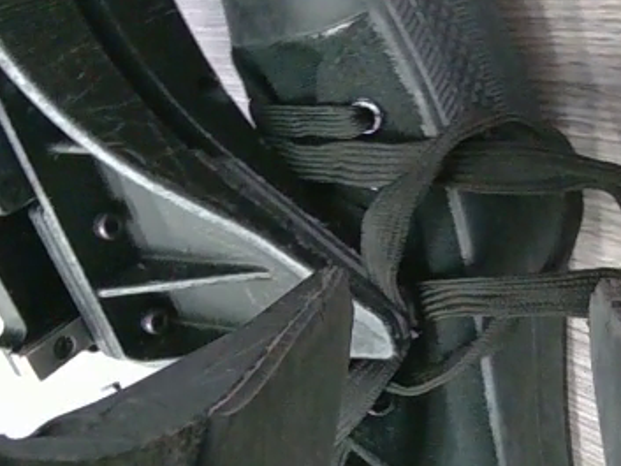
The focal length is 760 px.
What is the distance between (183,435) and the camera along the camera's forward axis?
0.076 metres

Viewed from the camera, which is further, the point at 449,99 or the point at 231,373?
the point at 449,99

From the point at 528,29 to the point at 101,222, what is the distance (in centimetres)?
11.6

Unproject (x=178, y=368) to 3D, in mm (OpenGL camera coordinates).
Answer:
(-16, -17, -102)

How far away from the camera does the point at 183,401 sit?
0.088 metres

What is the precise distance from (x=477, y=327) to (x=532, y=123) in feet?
0.170

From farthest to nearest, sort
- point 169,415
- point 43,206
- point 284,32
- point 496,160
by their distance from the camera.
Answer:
point 43,206 → point 284,32 → point 496,160 → point 169,415

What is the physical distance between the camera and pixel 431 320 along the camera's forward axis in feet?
0.603

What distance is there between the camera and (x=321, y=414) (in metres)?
0.127

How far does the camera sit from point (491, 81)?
16.3 centimetres

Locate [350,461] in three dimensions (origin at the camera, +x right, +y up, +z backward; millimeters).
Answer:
(13, -67, -227)

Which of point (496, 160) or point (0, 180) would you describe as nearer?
point (496, 160)

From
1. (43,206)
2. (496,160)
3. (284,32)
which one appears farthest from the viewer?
(43,206)

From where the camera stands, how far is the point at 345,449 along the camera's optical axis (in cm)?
22.5

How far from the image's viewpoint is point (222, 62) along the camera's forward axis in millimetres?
330

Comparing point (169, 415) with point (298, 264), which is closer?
point (169, 415)

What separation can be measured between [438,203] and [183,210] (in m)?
0.063

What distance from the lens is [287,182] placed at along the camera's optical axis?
7.77 inches

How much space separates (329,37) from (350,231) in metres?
0.048

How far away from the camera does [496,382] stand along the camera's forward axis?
0.606 feet

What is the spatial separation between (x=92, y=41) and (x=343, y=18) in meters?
0.063

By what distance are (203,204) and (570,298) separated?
8.7 centimetres

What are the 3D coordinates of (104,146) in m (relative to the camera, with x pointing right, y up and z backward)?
(-0.045, 0.020, -0.184)
